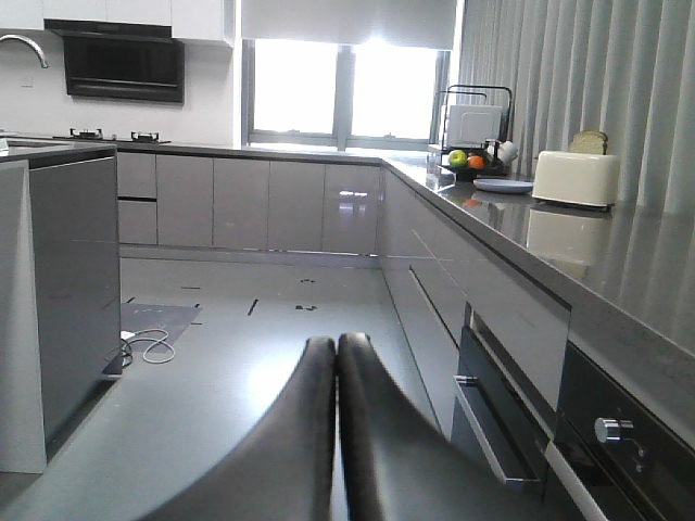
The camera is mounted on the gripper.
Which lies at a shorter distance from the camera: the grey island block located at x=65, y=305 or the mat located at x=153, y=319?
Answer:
grey island block
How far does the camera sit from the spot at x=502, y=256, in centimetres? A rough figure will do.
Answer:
95
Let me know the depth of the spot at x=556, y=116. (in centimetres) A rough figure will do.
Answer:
247
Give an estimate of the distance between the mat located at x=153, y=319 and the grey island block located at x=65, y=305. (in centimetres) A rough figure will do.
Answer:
114
